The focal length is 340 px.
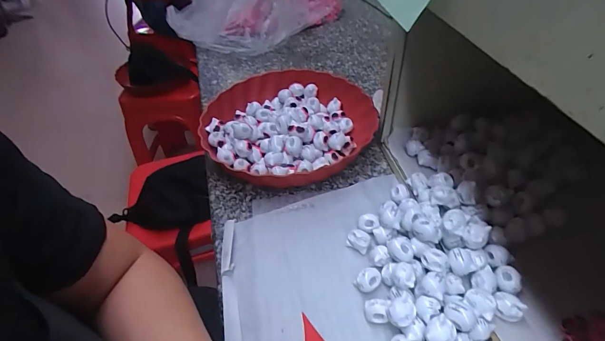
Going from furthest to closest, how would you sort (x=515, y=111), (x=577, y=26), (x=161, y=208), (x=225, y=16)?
(x=225, y=16), (x=161, y=208), (x=515, y=111), (x=577, y=26)

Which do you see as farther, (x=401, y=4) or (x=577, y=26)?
(x=401, y=4)

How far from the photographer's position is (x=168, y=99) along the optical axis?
1.262 m

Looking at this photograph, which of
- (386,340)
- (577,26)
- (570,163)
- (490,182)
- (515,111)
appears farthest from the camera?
(515,111)

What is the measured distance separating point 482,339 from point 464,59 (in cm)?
26.6

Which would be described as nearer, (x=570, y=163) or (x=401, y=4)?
(x=570, y=163)

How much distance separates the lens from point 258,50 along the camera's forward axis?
773mm

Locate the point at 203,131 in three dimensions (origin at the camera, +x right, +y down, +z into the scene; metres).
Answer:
(-0.142, -0.055, 0.484)

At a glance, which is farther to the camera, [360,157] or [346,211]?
[360,157]

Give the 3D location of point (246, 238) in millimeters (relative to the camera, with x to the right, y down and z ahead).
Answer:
(-66, 80, 394)

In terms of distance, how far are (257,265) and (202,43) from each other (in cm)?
63.3

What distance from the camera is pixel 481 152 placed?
422mm

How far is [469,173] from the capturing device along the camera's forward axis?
1.289 feet

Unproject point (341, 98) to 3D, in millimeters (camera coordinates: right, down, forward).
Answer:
(65, -119, 564)

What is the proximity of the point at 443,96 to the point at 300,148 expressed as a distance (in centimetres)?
19.1

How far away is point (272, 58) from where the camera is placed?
2.578 ft

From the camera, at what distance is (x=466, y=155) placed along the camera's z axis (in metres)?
0.415

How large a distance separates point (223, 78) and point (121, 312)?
1.700ft

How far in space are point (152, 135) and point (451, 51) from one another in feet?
6.228

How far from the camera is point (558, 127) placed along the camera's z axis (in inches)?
18.30

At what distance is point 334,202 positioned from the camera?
1.384ft

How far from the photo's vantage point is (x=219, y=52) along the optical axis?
789 millimetres

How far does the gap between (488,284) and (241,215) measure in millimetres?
276
